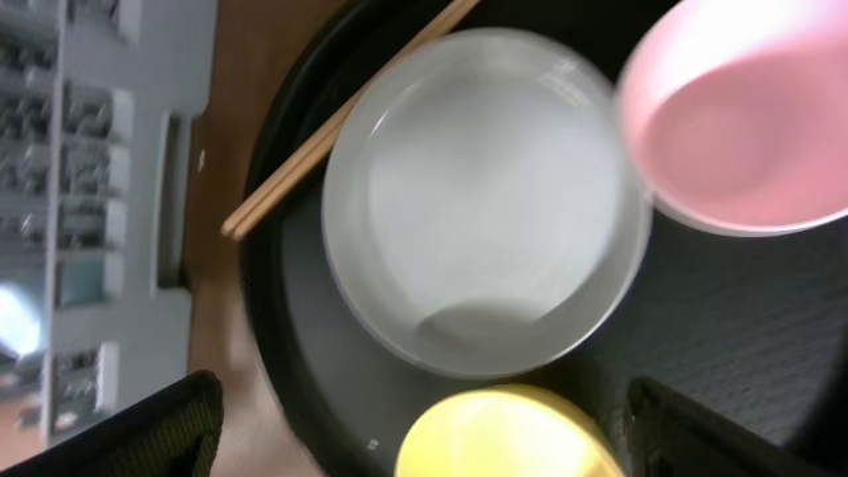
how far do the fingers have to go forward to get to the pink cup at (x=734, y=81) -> about 5 in
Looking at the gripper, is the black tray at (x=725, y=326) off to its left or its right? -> right
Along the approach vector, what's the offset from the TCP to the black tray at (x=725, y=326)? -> about 4 in
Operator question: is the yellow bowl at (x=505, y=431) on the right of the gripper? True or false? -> true
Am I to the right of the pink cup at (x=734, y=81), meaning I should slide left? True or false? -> false
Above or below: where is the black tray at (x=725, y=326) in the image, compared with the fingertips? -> above
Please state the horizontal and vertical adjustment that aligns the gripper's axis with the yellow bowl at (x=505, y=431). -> 2 in right; 5 in down
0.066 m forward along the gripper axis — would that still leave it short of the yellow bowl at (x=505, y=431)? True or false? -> true
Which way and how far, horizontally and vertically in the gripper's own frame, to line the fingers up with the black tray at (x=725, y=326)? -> 6 in right; 2 in down
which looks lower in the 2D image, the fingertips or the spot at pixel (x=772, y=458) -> the spot at pixel (x=772, y=458)
